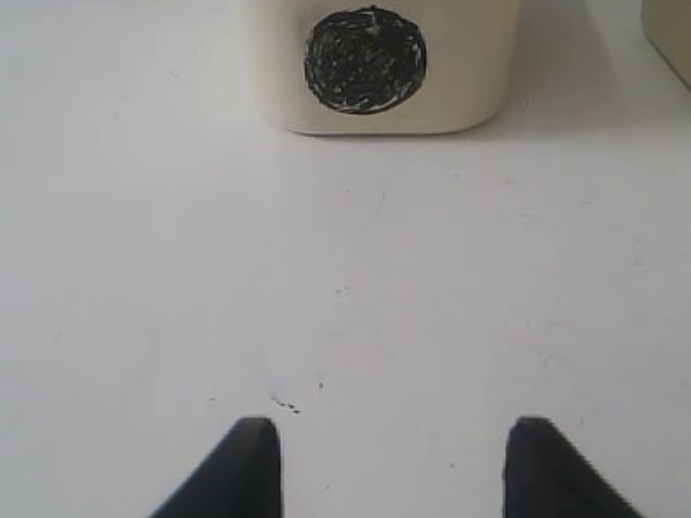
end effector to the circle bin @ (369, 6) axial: 35.5 centimetres.
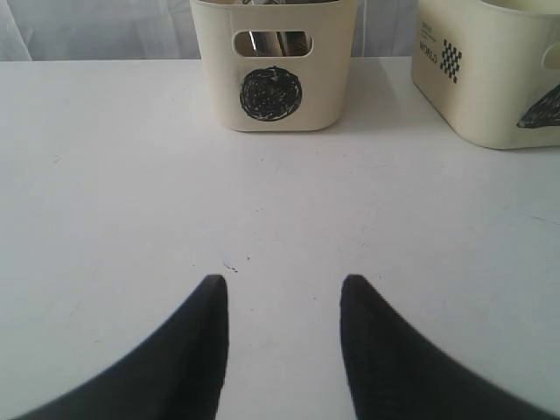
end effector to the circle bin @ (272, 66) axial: 35.4 centimetres.
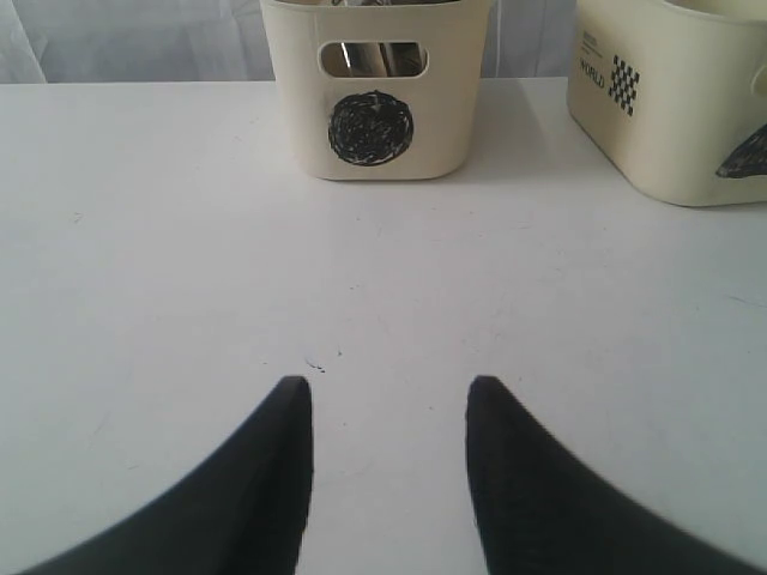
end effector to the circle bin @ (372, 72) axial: 36.4 centimetres.
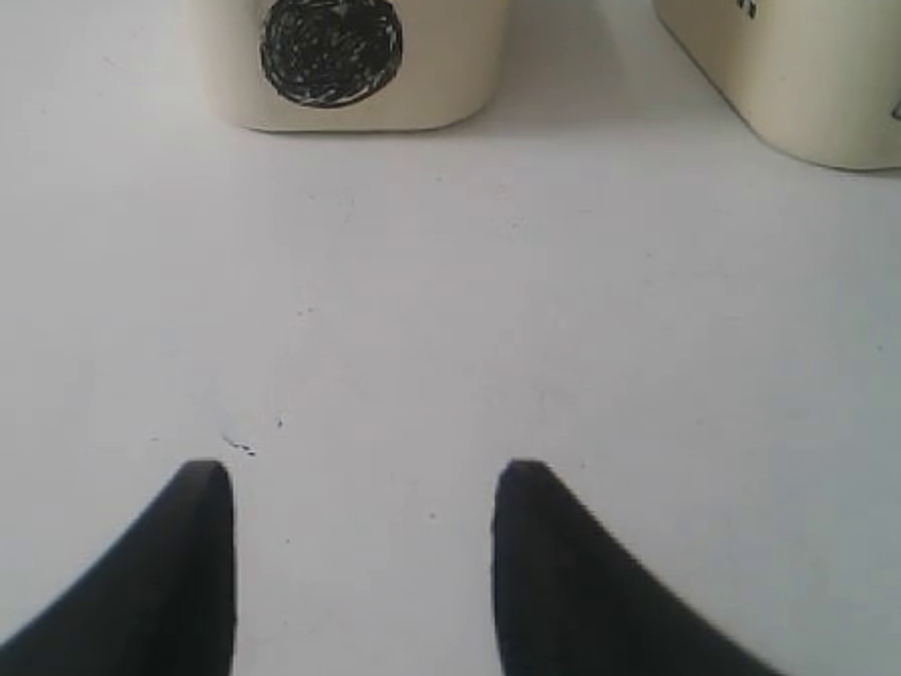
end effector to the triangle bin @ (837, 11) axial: 32.6 centimetres.
